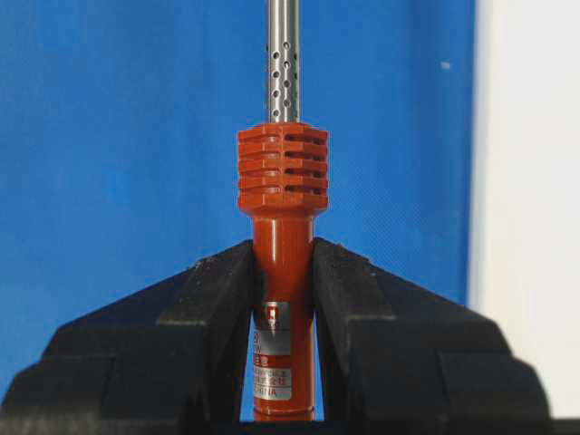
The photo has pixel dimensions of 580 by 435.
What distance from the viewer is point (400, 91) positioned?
26.3 cm

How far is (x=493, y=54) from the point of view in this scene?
0.265 meters

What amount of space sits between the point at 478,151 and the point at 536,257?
0.194 ft

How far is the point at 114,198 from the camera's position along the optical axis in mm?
265

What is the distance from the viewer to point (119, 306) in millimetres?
92

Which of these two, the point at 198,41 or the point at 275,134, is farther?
the point at 198,41

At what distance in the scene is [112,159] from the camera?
26.2cm

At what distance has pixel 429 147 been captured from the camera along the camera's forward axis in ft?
0.879

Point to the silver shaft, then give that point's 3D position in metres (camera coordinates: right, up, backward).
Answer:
(283,54), at (-0.001, 0.044, -0.153)

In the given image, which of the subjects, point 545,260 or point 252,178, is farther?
point 545,260

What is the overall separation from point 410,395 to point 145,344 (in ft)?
0.110

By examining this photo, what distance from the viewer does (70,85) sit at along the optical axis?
25.7 cm

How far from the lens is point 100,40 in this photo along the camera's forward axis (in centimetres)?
25.5

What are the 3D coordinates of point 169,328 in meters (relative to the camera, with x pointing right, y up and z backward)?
(-0.016, -0.014, -0.080)

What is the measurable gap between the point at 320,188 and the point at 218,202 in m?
0.124

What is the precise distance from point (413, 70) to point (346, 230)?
78 mm

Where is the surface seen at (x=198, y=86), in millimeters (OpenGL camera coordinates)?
(-39, 62, -260)
